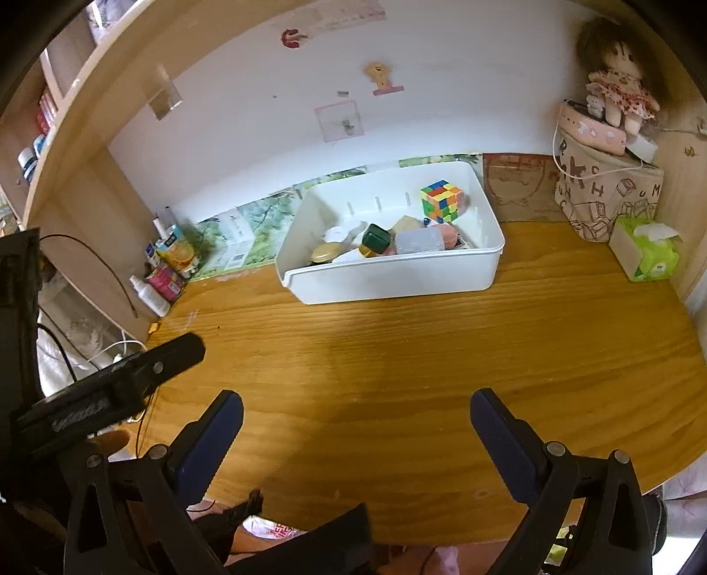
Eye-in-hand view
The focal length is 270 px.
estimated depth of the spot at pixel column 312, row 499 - 25.2 cm
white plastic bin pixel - column 397, row 276
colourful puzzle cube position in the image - column 442, row 200
